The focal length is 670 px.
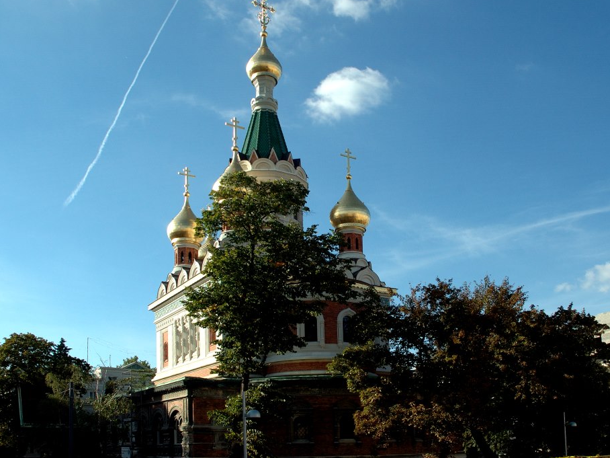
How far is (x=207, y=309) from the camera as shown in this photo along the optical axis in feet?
73.7

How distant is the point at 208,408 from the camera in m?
25.5

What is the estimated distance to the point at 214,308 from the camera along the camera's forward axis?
878 inches

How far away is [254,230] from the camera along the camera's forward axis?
22758mm

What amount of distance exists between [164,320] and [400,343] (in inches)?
676

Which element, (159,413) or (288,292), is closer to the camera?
(288,292)

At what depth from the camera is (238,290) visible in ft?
72.2

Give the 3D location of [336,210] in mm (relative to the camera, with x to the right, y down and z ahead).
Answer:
(1605, -932, 34449)

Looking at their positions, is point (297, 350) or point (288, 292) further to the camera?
point (297, 350)

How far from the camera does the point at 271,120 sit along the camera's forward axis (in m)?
36.0

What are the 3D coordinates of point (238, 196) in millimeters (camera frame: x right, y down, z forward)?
(-2275, -1108, 23026)

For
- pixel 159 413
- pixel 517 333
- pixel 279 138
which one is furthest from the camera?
pixel 279 138

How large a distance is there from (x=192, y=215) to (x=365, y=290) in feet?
54.6

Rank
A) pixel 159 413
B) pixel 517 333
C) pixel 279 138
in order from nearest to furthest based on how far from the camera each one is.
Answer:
1. pixel 517 333
2. pixel 159 413
3. pixel 279 138

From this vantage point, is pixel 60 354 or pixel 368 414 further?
pixel 60 354

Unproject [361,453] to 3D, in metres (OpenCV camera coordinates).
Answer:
(2.20, 8.80, 26.26)

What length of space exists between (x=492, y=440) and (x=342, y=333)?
911cm

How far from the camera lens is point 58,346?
38.1 metres

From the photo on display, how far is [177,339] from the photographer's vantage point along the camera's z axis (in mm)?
35446

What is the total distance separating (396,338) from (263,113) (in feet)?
54.4

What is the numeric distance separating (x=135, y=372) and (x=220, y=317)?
50787 millimetres

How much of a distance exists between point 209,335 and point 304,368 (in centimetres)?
563

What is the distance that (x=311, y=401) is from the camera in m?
26.5
